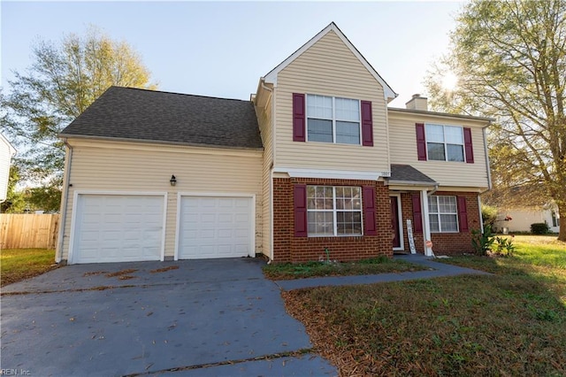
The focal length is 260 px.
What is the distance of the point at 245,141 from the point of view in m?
9.89

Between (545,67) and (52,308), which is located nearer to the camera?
(52,308)

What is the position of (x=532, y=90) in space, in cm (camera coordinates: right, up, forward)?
(1395, 546, 1456)

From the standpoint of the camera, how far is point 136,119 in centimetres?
962

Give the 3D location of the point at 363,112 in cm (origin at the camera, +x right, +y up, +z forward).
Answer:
(273, 255, 880)

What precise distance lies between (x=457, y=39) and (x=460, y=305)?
58.0ft

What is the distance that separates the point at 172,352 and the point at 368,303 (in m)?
2.89

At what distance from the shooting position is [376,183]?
28.6 ft

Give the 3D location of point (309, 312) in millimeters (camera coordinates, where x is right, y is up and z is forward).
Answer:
(408, -1941, 4074)

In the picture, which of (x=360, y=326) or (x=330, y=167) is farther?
(x=330, y=167)

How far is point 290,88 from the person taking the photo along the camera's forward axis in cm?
829

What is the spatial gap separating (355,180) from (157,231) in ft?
22.1

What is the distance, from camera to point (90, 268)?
293 inches

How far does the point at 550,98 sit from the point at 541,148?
8.69ft

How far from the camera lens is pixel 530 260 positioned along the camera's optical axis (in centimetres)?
873

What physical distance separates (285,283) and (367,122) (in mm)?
5947

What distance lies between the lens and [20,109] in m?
14.1

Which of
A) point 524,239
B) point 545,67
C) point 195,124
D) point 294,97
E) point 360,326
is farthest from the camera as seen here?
point 524,239

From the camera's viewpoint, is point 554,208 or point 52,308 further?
point 554,208

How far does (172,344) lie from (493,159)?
18567mm

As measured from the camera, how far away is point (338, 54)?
8.80 m

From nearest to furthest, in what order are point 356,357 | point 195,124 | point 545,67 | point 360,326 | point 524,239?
point 356,357
point 360,326
point 195,124
point 545,67
point 524,239

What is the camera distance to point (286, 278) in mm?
6266
